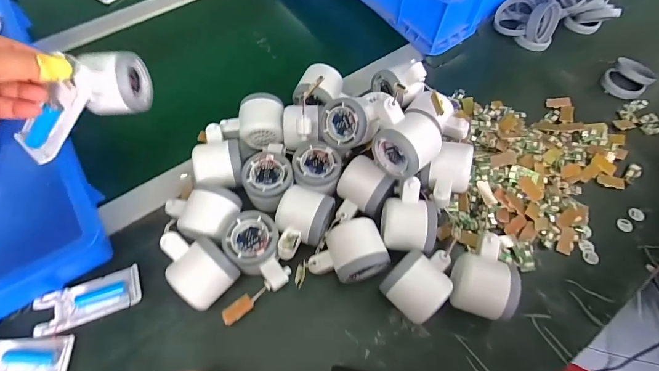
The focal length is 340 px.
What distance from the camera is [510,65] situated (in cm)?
55.6

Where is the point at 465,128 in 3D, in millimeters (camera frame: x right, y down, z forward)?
(170, -72, 435)

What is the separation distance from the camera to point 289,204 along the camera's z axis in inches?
14.70

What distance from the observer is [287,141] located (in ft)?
1.438

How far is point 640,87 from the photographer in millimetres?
513

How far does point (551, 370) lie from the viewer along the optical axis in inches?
14.11

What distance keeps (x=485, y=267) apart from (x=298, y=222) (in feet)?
0.652

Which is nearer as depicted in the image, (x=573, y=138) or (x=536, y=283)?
(x=536, y=283)

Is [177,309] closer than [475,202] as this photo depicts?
Yes

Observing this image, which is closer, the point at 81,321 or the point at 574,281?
the point at 81,321

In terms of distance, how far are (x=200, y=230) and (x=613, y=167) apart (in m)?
0.522

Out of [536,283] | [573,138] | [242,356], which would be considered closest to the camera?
[242,356]

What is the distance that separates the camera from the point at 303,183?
15.48 inches

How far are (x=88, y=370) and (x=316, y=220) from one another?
0.275 metres

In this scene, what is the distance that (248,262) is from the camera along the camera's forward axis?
354 millimetres

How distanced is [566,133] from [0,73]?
616 millimetres

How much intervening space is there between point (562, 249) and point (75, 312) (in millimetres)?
551

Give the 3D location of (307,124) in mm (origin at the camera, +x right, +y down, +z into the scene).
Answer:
(-26, -71, 400)

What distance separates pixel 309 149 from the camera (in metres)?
0.415

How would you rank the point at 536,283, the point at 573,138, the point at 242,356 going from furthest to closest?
the point at 573,138 → the point at 536,283 → the point at 242,356

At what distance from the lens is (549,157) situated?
451 mm

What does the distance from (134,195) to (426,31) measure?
47.8cm

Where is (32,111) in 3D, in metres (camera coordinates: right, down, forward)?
(-0.259, -0.064, 0.295)
